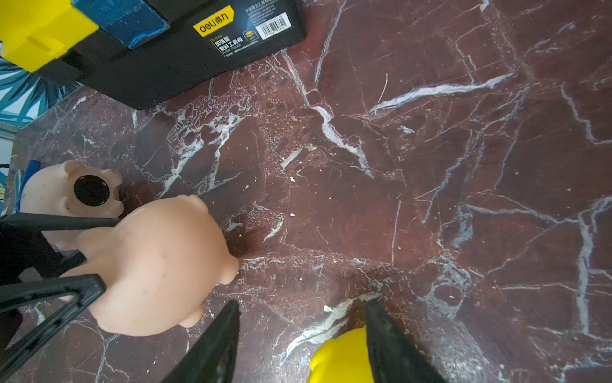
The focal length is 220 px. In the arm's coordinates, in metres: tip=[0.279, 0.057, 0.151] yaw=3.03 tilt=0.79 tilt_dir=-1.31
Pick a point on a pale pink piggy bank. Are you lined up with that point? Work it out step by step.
Pale pink piggy bank: pixel (69, 192)
Spot straight below the gripper: (348, 277)
Error right in the picture ≈ -0.362 m
Error up in the picture ≈ 0.091 m
Picture right, in the arm's axes = (cos(yaw), sin(yaw)) = (cos(3.03), sin(3.03)) = (-0.994, 0.111)
Picture up, in the arm's axes = (-sin(yaw), cos(yaw)) = (-0.111, -0.994)
Move = error right · picture right + error up · picture up = -0.362 · (-0.994, 0.111) + 0.091 · (-0.111, -0.994) = (0.350, -0.131) m
New position = tip + move = (0.279, 0.057) + (0.350, -0.131) = (0.629, -0.074) m
Distance to move = √(0.350² + (-0.131)²) = 0.374 m
Lined up (within 0.02 m)? 0.374 ≥ 0.02, so no
